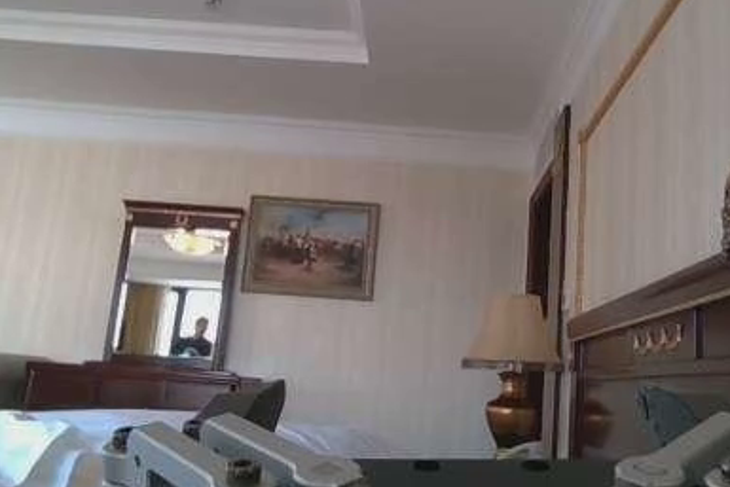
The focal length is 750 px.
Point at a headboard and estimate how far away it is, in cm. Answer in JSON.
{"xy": [708, 342], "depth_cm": 147.4}
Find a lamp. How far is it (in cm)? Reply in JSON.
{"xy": [514, 334], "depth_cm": 307.6}
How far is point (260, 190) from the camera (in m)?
4.619
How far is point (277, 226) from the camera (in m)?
4.561
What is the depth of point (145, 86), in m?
4.286
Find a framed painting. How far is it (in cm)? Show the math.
Pixel: (308, 247)
Edges: (249, 243), (373, 252)
Size in pixels = √((373 - 249)² + (252 - 243)²) = 124 px
True size ≈ 76.4 cm
Depth = focal length × true size / size in pixels = 750 × 76.4 / 124 = 462.1 cm
